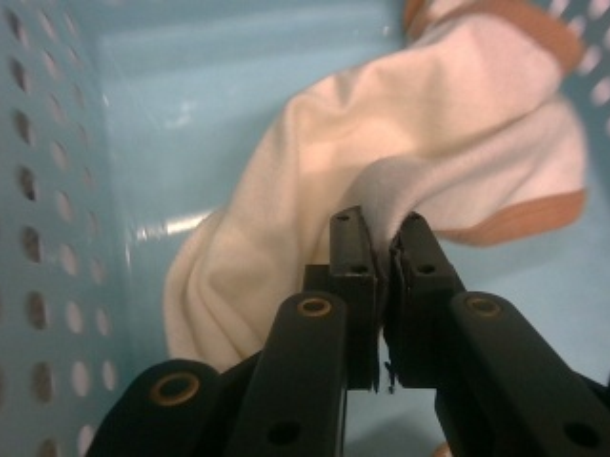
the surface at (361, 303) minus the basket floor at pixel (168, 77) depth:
-9.3 centimetres.
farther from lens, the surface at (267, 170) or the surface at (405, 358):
The surface at (267, 170).
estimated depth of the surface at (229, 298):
12.0 centimetres.
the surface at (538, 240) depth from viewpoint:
16.0 centimetres.
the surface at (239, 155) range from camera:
16.5 centimetres.
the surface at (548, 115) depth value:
14.0 centimetres.
